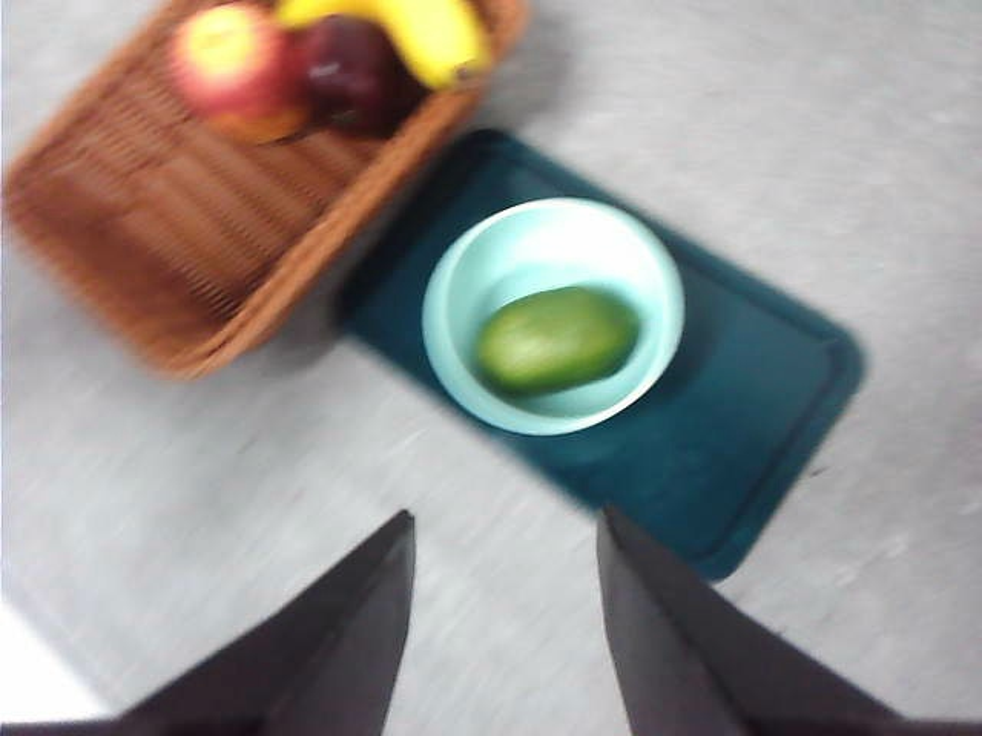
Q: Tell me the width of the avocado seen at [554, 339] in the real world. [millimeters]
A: ~50 millimeters
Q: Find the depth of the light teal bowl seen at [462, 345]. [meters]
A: ~0.360 meters
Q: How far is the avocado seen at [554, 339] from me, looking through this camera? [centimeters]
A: ~33.5 centimeters
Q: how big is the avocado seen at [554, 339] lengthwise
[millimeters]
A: ~84 millimeters
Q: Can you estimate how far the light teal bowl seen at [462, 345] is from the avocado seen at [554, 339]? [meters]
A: ~0.052 meters
